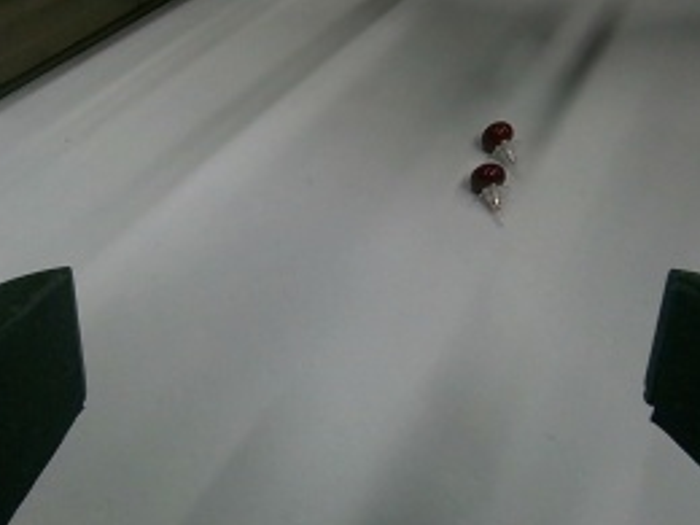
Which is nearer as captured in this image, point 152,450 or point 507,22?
point 152,450

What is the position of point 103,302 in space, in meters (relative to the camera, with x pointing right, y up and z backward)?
(-0.066, -0.011, -0.153)

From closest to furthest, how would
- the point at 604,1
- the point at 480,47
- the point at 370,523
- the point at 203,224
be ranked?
1. the point at 370,523
2. the point at 203,224
3. the point at 480,47
4. the point at 604,1

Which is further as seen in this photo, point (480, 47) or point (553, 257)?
point (480, 47)

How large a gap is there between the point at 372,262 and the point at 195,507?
0.272ft

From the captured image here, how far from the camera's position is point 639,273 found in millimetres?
188

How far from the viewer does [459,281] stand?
176 millimetres

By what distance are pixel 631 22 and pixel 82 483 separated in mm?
304

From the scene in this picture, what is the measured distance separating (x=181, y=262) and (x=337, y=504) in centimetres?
7.8

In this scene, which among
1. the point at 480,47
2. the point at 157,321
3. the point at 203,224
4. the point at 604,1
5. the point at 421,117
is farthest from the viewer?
the point at 604,1

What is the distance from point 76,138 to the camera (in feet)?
0.62

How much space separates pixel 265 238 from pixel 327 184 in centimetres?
3.1

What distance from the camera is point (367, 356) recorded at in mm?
155

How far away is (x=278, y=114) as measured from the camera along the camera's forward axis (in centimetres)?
21.0

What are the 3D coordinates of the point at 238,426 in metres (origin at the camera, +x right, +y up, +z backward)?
(-0.027, -0.039, -0.139)

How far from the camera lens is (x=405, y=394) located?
5.92 inches

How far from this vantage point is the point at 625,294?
0.18m

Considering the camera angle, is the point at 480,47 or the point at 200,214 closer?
the point at 200,214

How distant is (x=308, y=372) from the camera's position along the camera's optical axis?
0.15 m

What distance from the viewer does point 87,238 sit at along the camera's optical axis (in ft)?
0.54

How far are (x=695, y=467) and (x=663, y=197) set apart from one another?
10.0cm

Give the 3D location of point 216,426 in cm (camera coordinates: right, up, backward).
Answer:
(-3.2, -3.9, -13.8)

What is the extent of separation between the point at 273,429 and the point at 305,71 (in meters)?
0.15
